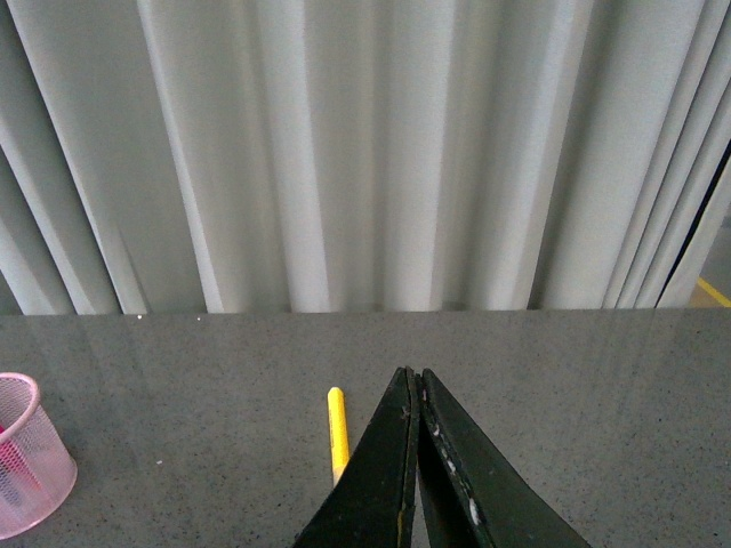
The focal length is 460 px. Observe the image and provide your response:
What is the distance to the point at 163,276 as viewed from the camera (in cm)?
63.3

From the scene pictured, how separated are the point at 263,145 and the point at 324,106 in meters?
0.117

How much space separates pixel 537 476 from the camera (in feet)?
1.305

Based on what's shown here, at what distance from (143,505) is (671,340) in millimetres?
608

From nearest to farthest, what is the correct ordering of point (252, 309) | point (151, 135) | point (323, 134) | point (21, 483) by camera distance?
point (21, 483)
point (323, 134)
point (151, 135)
point (252, 309)

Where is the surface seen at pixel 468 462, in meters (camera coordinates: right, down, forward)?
(0.016, 0.028, 0.069)

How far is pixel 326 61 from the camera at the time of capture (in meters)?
0.465

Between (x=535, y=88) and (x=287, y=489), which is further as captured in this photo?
(x=535, y=88)

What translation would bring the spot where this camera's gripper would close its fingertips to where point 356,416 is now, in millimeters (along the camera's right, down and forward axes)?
(-17, 115, 359)

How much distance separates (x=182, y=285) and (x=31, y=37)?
33.7 centimetres

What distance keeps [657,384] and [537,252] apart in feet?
0.665

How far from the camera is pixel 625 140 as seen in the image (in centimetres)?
48.6

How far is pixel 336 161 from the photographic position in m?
0.534

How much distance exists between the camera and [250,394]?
1.598ft

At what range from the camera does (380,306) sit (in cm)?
68.5

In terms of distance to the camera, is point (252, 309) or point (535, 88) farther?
point (252, 309)

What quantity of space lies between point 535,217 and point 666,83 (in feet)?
0.598

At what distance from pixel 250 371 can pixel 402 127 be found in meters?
0.330

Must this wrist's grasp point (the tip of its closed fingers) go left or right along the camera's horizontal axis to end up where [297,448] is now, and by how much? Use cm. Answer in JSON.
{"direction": "left", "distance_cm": 7.2}

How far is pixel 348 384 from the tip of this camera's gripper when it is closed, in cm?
41.1

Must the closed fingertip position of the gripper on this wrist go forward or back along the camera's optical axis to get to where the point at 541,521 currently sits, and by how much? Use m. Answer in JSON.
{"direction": "back", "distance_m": 0.041}

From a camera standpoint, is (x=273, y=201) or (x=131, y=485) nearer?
(x=131, y=485)

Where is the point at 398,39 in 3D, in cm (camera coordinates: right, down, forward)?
(3.4, -25.5, 47.9)

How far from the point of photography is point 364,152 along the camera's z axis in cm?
57.0

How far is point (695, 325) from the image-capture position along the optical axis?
58.9 cm

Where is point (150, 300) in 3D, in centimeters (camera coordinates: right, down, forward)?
(-30.0, 2.9, 62.8)

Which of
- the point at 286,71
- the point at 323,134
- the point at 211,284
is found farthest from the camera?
the point at 211,284
